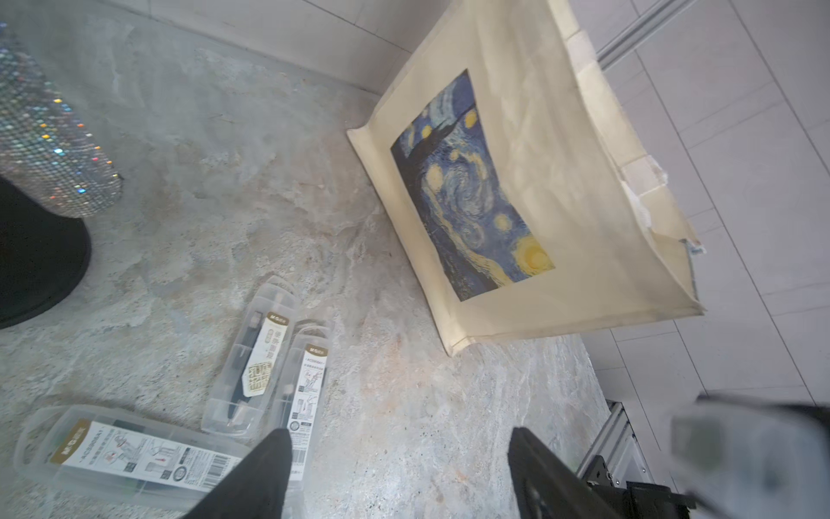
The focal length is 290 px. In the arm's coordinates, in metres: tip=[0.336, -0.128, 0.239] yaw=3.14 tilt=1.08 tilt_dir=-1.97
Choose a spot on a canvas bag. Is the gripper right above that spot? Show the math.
Canvas bag: at (549, 238)
Going straight down, the gripper lands at: (254, 436)
Offset right in the image ≈ 0.195 m
Offset up in the image ≈ 0.160 m
Image right, in the arm's axes = (cos(yaw), sin(yaw)) = (cos(3.14), sin(3.14)) = (-1.000, 0.002)
Image up, in the arm's axes = (-sin(yaw), cos(yaw)) = (-0.002, -1.000)
Move = offset right × image right + offset up × image up = 0.195 × (-1.000, 0.002) + 0.160 × (-0.002, -1.000) = (-0.195, -0.160) m
Target = tip + move = (0.336, -0.128) + (-0.195, -0.160) = (0.141, -0.288) m
Distance to move = √((-0.195)² + (-0.160)²) = 0.252 m
Lined up (within 0.02 m)? 0.252 ≥ 0.02, so no
